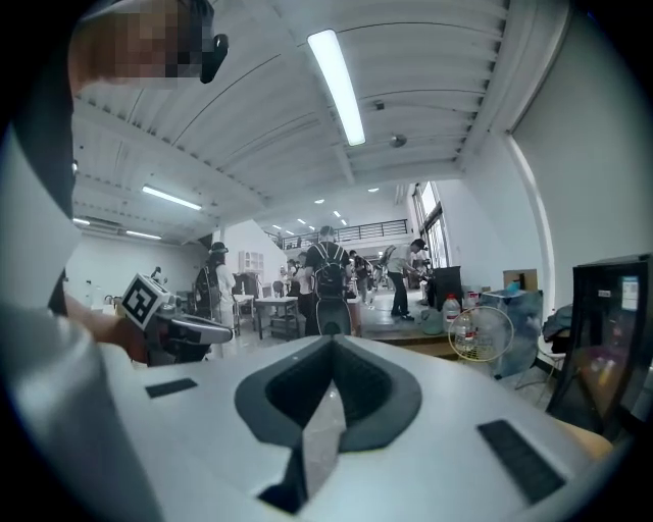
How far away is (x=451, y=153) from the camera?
190.6 centimetres

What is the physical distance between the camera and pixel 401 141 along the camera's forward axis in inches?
55.18

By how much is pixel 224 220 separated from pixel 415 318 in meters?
4.942

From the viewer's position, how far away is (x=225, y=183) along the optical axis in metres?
2.213

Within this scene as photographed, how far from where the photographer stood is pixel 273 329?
278.3cm

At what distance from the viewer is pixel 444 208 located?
3.197 m

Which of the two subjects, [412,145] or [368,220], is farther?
[368,220]

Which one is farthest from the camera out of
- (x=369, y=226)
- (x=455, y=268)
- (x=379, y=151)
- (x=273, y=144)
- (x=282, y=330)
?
(x=369, y=226)

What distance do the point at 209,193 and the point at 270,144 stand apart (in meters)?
1.821

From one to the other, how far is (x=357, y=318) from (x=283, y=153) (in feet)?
8.850

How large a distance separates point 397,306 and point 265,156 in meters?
3.388

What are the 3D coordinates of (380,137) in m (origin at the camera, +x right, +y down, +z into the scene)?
(0.650, -1.671, 1.740)

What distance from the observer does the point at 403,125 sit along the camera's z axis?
1518mm

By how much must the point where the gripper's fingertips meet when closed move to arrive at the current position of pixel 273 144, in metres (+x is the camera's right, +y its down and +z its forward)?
(-0.797, -1.608, 1.624)

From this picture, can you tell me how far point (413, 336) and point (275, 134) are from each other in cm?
331.8

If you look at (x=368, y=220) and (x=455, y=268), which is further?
(x=368, y=220)

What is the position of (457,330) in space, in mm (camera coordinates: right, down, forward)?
(1575, 922, 1510)

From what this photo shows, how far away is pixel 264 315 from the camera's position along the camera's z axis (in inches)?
116.44

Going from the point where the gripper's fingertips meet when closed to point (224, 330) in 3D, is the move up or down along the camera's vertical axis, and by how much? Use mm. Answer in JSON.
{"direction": "down", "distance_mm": 65}

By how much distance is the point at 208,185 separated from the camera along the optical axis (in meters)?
2.227

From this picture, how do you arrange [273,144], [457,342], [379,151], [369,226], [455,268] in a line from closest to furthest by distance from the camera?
[457,342]
[273,144]
[379,151]
[455,268]
[369,226]

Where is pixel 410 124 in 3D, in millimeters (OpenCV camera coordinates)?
(1010, -1734, 1484)

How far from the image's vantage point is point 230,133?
1.375 meters

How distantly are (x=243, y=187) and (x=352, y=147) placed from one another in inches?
81.51

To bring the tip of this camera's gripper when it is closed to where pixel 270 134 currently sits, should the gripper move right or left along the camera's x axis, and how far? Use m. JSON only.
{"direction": "left", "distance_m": 0.783}

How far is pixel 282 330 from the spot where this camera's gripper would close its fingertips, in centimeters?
313.8

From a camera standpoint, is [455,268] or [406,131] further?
[455,268]
